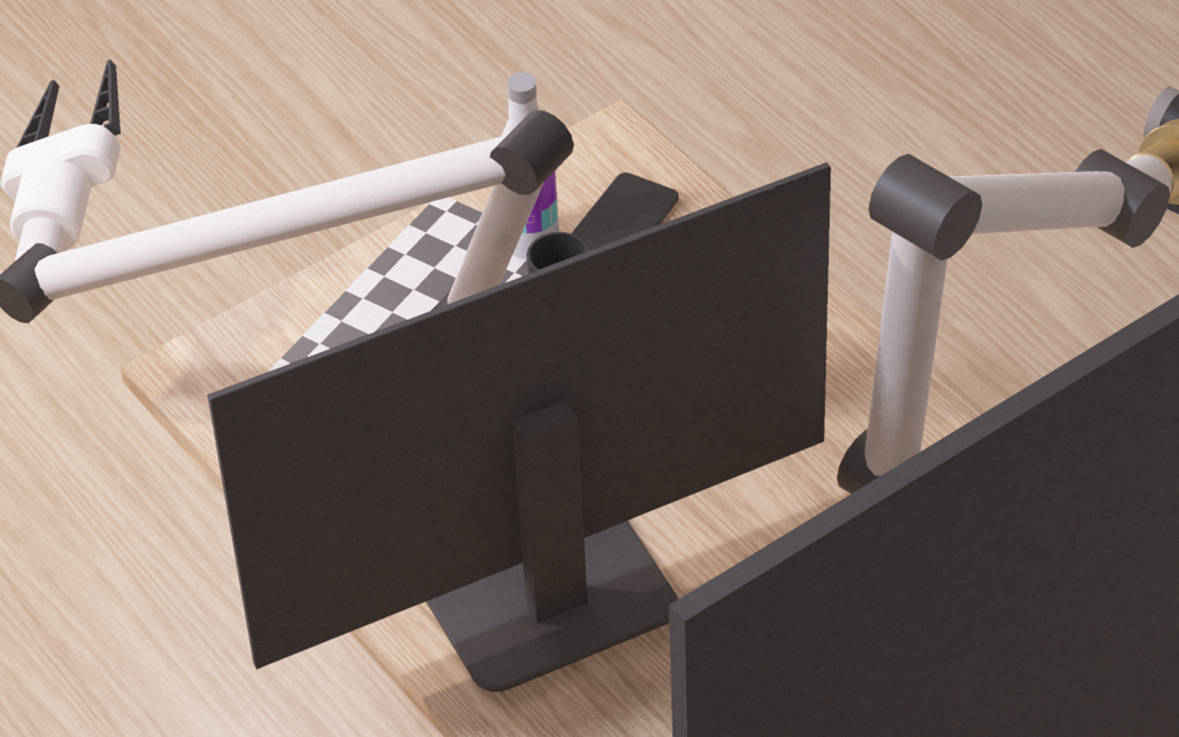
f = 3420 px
The depth of the monitor at pixel column 530, row 439 is 3.14 m.
Along the camera's viewing axis, the spot at column 752, row 669 is 2.74 m out.
In the comparison between the spot at column 335, row 734 and the spot at column 701, row 484, the closer to the camera is the spot at column 701, row 484.
Ranking the spot at column 190, row 178 and the spot at column 589, row 242 by depth, the farther comes out as the spot at column 190, row 178.
Of the two, the spot at column 708, row 157 and the spot at column 424, row 458, the farther is the spot at column 708, row 157.
A string stretched from the monitor at pixel column 530, row 439 to the spot at column 190, row 178 would measure 1.75 m.
